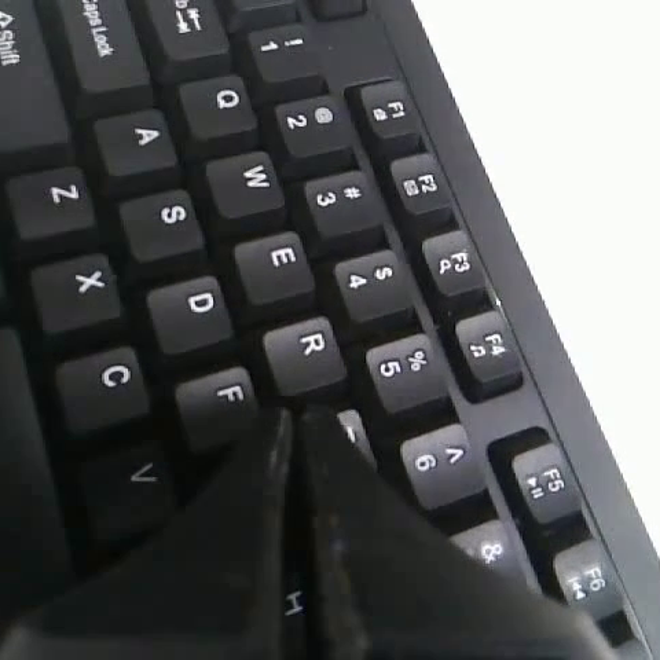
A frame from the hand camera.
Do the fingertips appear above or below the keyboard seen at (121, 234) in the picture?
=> below
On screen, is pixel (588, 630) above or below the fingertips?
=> below
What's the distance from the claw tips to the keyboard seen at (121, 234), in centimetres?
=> 6.0
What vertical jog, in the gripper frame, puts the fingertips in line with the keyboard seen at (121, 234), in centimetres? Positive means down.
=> -3.9
